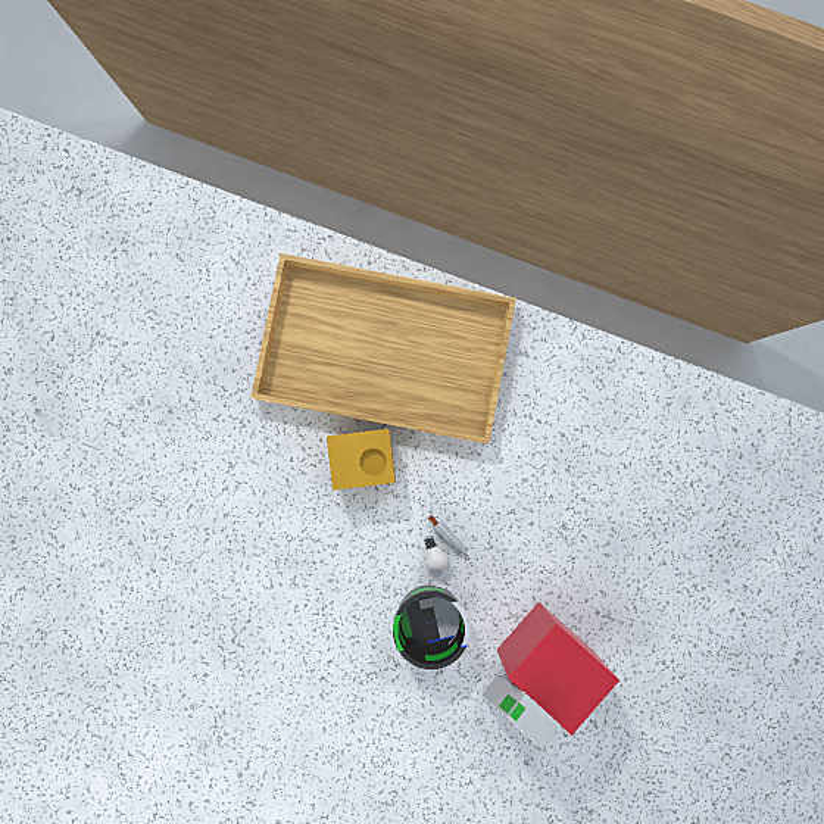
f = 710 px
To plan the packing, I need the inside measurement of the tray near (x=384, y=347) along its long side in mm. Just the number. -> 237
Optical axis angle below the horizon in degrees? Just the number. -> 87
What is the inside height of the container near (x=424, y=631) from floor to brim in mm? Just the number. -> 42
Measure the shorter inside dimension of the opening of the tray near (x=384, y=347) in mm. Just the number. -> 141
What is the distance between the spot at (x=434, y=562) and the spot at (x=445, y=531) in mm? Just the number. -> 34
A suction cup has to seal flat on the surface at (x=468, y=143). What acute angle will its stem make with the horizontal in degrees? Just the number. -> 0
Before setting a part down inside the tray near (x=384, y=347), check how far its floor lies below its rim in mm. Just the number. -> 23
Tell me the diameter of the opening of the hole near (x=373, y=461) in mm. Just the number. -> 27
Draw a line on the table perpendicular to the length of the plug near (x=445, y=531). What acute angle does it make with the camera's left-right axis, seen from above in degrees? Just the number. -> 45
